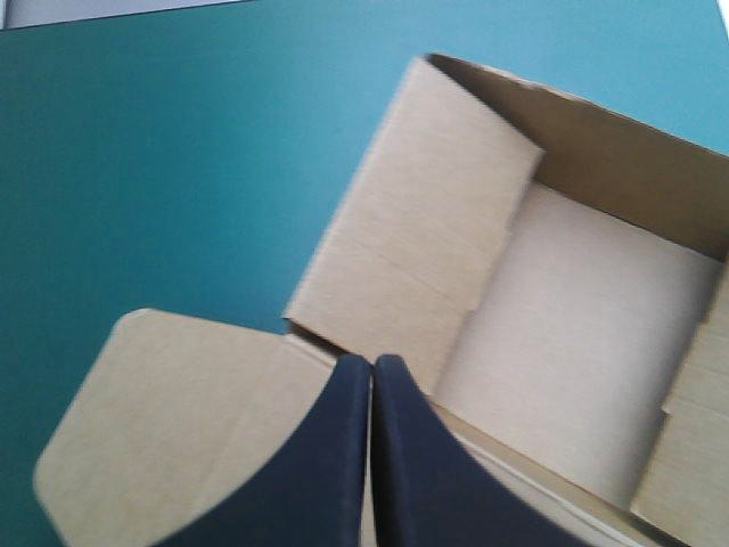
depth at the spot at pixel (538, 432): 14.3 in.
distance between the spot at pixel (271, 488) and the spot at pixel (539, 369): 13.2 in.
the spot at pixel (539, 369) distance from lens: 14.8 in.
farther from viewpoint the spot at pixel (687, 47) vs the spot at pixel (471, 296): The spot at pixel (687, 47).
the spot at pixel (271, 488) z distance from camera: 2.8 in.
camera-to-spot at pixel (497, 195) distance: 13.7 in.
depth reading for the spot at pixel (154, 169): 18.7 in.
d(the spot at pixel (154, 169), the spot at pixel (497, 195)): 11.4 in.
